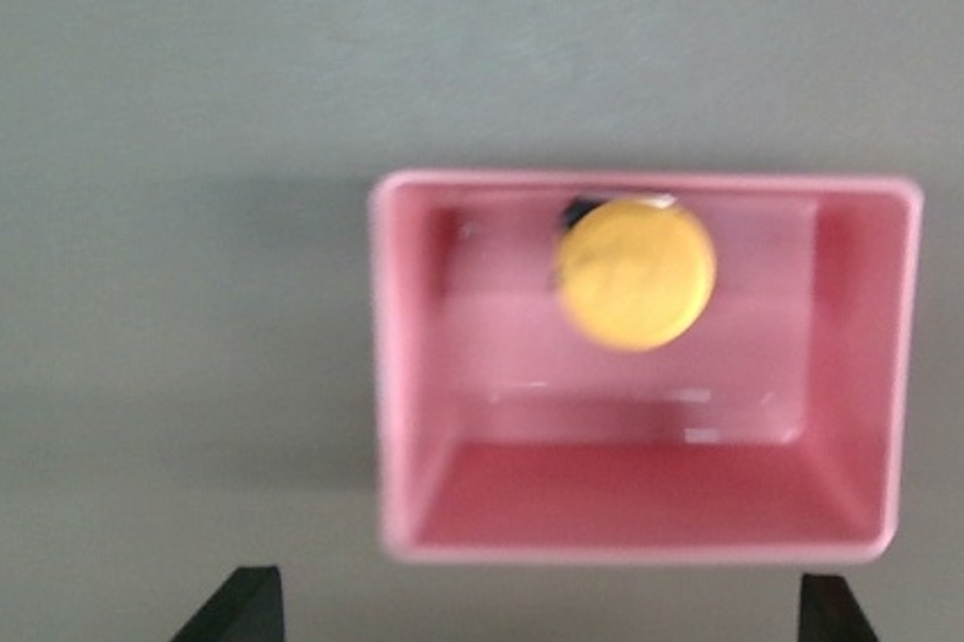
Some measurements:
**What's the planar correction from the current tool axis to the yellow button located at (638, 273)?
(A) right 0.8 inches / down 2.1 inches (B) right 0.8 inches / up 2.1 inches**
B

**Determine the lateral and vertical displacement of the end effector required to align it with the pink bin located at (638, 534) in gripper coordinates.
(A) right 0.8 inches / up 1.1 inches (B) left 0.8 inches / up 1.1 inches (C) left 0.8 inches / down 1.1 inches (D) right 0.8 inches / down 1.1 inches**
D

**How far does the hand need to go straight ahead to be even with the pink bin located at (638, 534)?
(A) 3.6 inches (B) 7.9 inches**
A

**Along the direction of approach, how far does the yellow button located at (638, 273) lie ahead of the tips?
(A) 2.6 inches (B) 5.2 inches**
A

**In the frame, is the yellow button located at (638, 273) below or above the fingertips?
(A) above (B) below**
A

